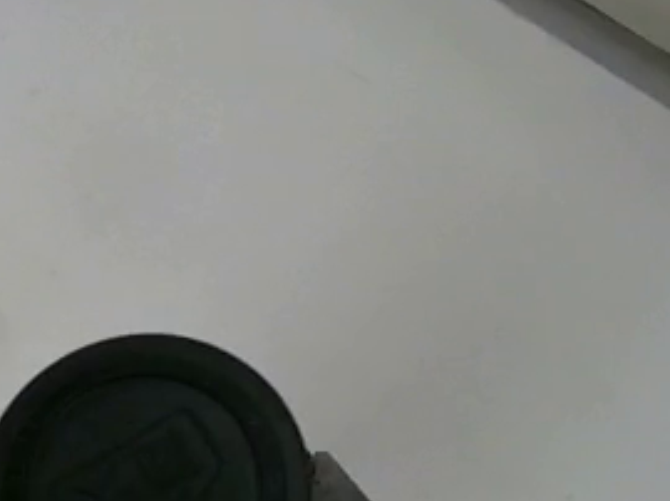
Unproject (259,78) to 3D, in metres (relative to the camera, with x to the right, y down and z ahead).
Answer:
(-0.032, -0.072, 0.419)

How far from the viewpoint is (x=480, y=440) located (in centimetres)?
33.9

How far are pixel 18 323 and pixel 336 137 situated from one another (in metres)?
0.146

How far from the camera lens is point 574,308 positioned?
360 millimetres

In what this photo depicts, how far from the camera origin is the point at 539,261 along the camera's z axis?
0.370 metres

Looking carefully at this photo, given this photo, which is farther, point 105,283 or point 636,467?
point 105,283

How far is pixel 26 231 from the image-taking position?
39.1 cm

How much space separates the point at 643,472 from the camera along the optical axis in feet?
1.085

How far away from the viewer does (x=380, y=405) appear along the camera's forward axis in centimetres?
34.7

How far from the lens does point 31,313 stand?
0.373 meters

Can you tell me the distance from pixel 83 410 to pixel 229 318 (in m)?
0.264

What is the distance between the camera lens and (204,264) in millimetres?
378

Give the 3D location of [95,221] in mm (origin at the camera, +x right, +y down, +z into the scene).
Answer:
(-97, -12, 391)

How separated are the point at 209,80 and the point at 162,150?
3.8cm

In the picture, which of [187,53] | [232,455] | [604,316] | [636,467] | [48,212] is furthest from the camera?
[187,53]

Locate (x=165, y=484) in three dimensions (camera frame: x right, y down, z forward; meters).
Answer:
(-0.018, 0.024, 0.100)

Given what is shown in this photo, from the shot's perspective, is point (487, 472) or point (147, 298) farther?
point (147, 298)

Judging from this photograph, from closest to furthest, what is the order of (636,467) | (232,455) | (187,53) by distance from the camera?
(232,455)
(636,467)
(187,53)

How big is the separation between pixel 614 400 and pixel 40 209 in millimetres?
232

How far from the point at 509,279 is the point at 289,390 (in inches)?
3.55

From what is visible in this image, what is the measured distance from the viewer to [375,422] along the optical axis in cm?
34.4

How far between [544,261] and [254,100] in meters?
0.136

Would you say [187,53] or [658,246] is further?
[187,53]
